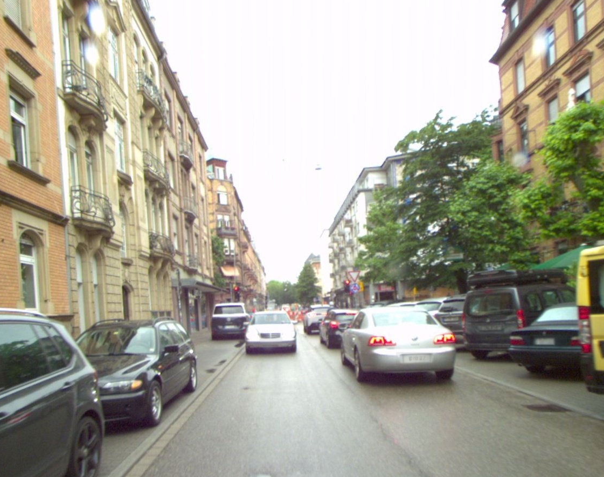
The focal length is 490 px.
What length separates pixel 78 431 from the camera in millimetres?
3897

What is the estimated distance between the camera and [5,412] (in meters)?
2.98

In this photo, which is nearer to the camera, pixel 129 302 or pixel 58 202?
pixel 58 202

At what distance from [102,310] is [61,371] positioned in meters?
12.7

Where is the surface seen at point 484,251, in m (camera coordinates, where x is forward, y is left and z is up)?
(29.36, -10.47, -0.88)

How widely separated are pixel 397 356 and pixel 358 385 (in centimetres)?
123

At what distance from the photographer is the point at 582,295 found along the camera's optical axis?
20.3ft

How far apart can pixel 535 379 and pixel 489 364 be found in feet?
8.95

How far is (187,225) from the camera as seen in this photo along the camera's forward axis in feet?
104

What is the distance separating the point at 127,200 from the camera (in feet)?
64.6

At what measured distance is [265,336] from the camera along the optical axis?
16143mm

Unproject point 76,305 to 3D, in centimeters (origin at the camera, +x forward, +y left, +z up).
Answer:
(1335, 640, -190)

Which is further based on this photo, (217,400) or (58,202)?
(58,202)

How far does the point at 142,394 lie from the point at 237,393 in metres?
3.64

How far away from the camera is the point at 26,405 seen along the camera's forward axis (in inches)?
128

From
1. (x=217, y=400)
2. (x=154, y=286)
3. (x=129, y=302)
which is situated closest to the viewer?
(x=217, y=400)

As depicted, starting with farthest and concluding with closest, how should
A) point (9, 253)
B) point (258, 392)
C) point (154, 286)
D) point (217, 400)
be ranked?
point (154, 286), point (9, 253), point (258, 392), point (217, 400)

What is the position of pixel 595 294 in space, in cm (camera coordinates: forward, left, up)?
(619, -356, -72)

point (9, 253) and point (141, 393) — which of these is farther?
point (9, 253)

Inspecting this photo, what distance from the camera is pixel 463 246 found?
97.7 feet

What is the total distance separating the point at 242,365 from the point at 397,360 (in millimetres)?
6496

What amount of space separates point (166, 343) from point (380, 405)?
146 inches

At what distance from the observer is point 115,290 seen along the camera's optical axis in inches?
654
